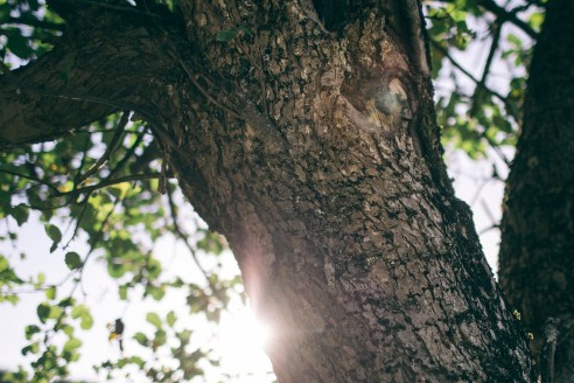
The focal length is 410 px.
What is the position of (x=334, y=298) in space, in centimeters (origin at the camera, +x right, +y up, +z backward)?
(13, -28, -104)

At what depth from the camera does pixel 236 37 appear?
1432 millimetres

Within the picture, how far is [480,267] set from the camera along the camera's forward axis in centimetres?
116

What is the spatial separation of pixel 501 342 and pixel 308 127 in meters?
0.82

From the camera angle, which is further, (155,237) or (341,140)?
(155,237)

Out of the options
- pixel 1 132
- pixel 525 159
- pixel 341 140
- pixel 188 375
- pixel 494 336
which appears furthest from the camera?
pixel 188 375

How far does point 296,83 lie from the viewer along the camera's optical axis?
1.29m

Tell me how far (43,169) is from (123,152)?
2.24 ft

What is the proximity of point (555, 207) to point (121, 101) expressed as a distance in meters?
2.04

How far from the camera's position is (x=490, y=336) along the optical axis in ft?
3.33

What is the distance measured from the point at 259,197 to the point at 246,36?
1.86 ft

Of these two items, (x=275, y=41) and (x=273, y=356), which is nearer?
(x=273, y=356)

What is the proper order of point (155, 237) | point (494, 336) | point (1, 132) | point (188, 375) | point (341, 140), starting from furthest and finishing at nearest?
point (155, 237), point (188, 375), point (1, 132), point (341, 140), point (494, 336)

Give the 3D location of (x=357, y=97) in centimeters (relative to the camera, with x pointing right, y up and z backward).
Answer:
(23, 30, -130)

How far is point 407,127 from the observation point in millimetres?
1297

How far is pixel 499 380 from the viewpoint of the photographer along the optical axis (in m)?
0.95

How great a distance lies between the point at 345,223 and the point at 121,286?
3.43 metres

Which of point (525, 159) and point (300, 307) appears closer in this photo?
point (300, 307)

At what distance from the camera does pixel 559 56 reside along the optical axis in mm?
2279

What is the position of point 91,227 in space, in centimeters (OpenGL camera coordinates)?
(-145, -28, -323)

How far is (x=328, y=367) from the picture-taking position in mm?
1011

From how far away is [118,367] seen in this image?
355cm

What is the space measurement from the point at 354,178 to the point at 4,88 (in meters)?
1.48
